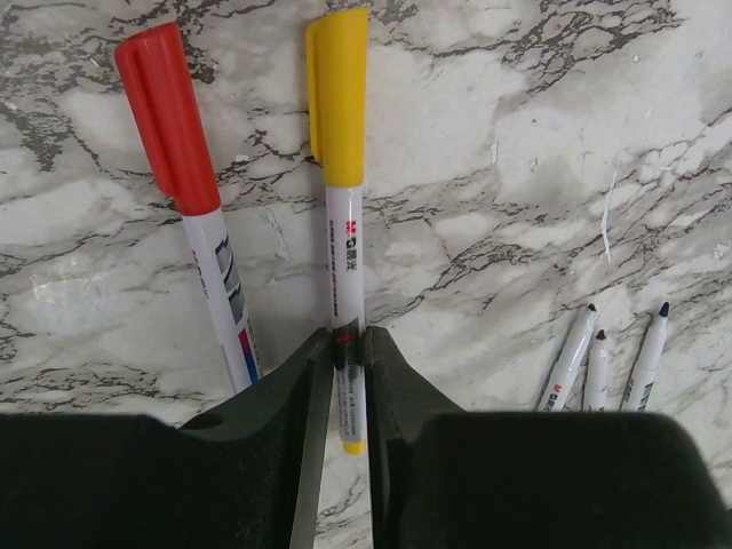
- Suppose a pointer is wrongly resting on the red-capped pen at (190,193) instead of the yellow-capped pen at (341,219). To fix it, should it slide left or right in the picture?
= right
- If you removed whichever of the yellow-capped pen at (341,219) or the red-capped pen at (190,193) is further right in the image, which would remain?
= the red-capped pen
